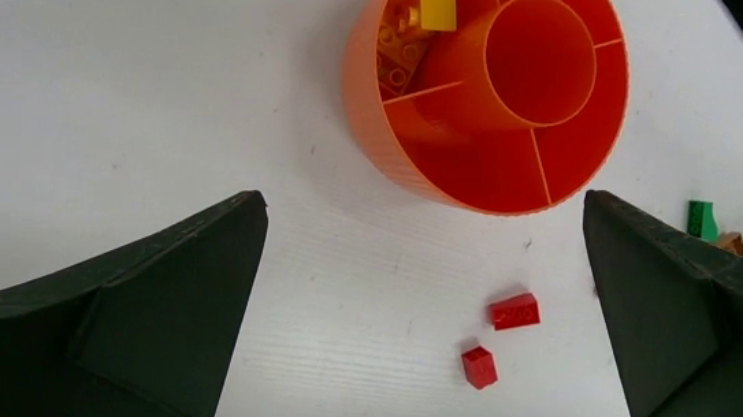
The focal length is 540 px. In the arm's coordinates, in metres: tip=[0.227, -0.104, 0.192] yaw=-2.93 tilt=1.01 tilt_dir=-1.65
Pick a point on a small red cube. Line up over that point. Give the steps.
Small red cube: pixel (479, 362)
Where the gripper would land: (305, 190)
Offset right in the picture ≈ 0.110 m
Offset up in the picture ≈ -0.115 m
Picture right, in the arm's axes = (cos(yaw), sin(yaw)) = (cos(-2.93), sin(-2.93)) = (-0.978, -0.210)
Picture up, in the arm's axes = (-sin(yaw), cos(yaw)) = (0.210, -0.978)
Move = offset right × picture right + offset up × picture up = 0.110 × (-0.978, -0.210) + (-0.115) × (0.210, -0.978) = (-0.132, 0.089) m
New position = tip + move = (0.227, -0.104) + (-0.132, 0.089) = (0.095, -0.015) m
Length of the move = √((-0.132)² + 0.089²) = 0.159 m
Lined up to begin with (within 0.02 m)? 0.159 ≥ 0.02, so no
